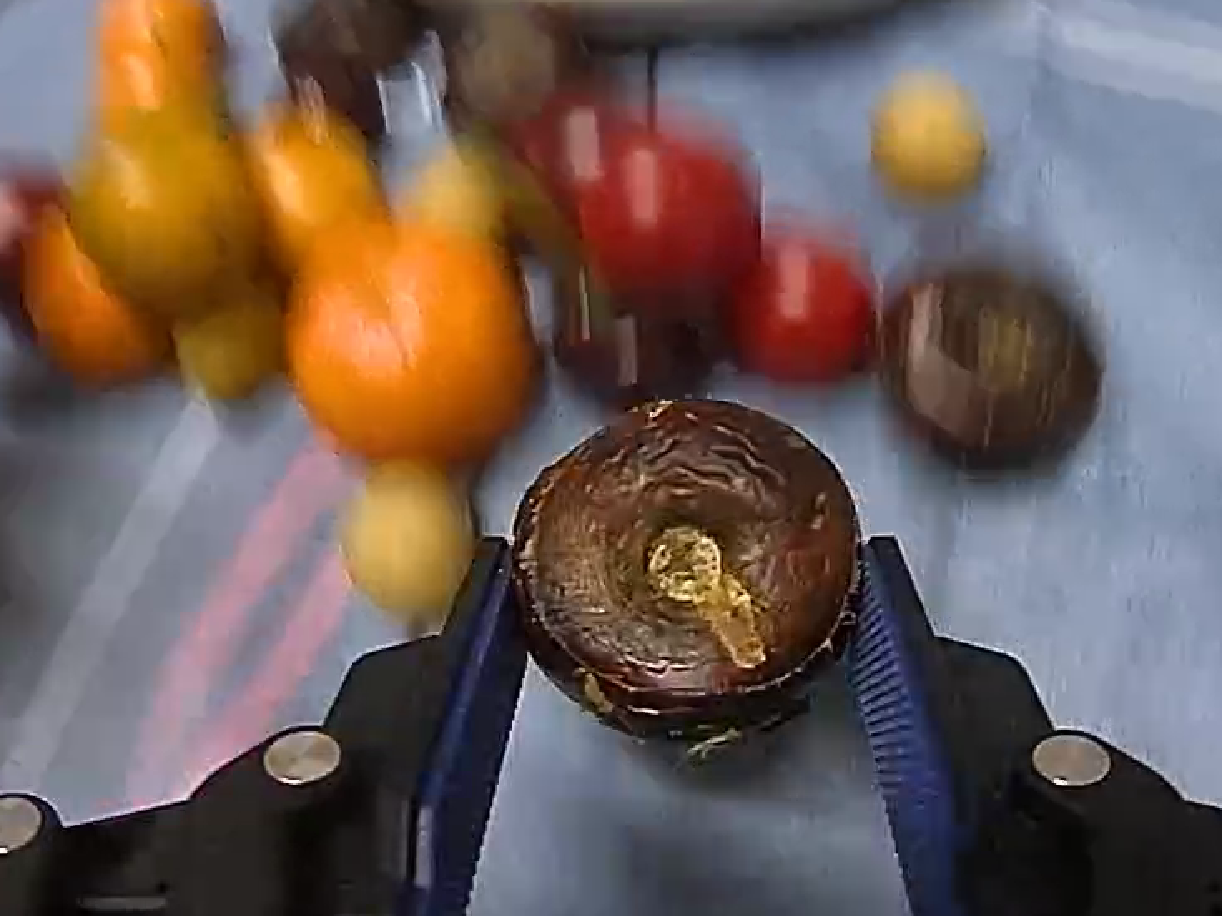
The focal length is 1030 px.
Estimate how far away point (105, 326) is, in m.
0.192
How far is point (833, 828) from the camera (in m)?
0.137
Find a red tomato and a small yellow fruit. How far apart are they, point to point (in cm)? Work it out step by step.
Red tomato: at (810, 305), depth ≈ 17.6 cm
Small yellow fruit: at (930, 147), depth ≈ 20.8 cm
Difference across the image ≈ 4.4 cm
Depth difference = 20.8 - 17.6 = 3.2 cm
Straight-line distance = sqrt(difference across the image^2 + depth difference^2) = sqrt(4.4^2 + 3.2^2) = 5.4 cm
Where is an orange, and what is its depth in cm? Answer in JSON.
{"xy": [413, 356], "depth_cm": 16.7}
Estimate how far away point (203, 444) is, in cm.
19.3
